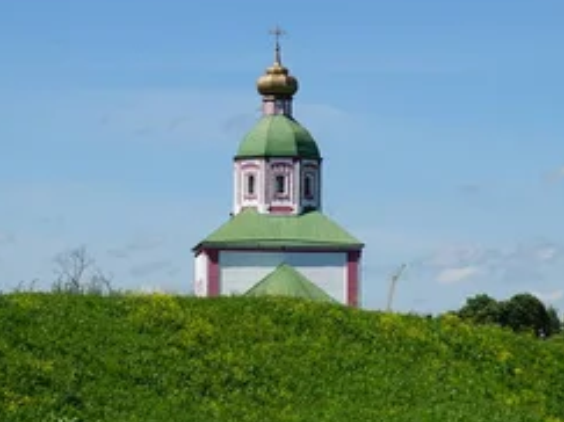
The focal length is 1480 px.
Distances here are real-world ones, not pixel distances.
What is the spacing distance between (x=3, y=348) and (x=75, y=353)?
1.73 meters

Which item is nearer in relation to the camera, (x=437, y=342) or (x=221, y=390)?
(x=221, y=390)

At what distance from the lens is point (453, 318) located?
1680 inches

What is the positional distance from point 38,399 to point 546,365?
1526cm

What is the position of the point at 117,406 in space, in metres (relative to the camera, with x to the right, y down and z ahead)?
(-3.46, 4.11, 31.44)

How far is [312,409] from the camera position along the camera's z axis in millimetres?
33308

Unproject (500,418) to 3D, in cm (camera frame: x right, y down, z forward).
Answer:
(499, 474, 3438)

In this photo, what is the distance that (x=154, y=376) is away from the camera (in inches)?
1314

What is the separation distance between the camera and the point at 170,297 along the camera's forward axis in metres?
38.7

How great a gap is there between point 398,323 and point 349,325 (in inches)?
66.9

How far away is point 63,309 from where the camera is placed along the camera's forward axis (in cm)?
3646

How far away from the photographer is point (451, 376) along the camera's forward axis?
3712 centimetres

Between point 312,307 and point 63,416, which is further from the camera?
point 312,307

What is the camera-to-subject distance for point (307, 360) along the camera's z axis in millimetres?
36231

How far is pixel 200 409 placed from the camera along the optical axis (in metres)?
32.2

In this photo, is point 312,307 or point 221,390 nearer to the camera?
point 221,390

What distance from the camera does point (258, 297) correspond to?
41.2 metres

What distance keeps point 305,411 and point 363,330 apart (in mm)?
6446

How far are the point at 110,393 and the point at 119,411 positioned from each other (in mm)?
862

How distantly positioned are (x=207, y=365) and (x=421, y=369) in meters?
5.69

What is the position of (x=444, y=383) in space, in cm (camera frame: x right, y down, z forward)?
(394, 419, 3643)
